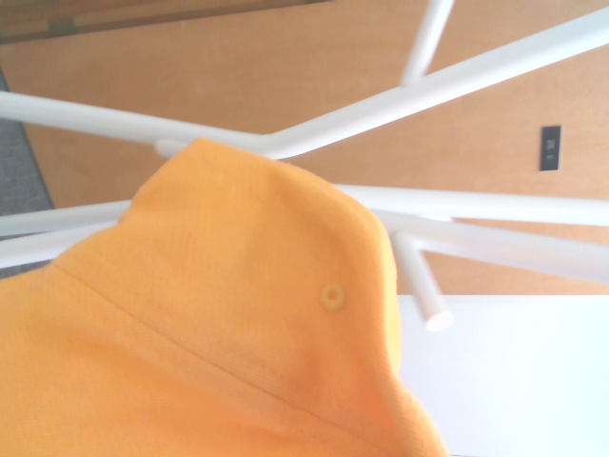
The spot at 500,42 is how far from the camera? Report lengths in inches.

58.6 inches

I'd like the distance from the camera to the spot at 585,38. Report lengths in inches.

12.2 inches

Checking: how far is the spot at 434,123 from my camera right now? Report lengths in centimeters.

161.4 centimeters

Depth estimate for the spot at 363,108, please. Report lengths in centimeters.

35.5 centimeters

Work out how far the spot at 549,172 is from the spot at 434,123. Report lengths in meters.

0.349 meters

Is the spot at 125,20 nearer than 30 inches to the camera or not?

no

